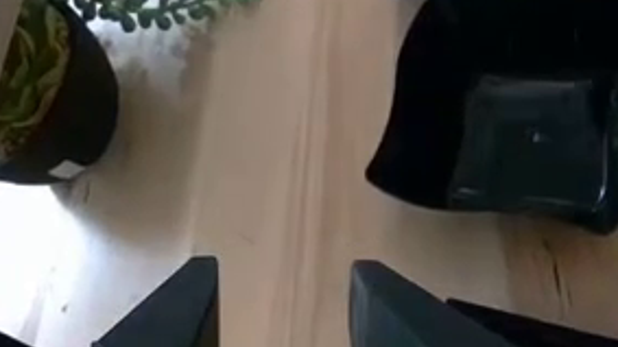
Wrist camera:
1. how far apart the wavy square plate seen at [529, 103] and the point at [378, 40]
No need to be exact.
Straight-line distance, the wavy square plate seen at [529, 103] to the point at [378, 40]: 0.08 meters.
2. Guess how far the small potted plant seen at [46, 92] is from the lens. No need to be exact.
The depth at the small potted plant seen at [46, 92] is 0.33 meters.
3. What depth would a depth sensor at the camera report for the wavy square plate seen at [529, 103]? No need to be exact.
Relative to the camera, the wavy square plate seen at [529, 103] sits at a depth of 0.28 meters.
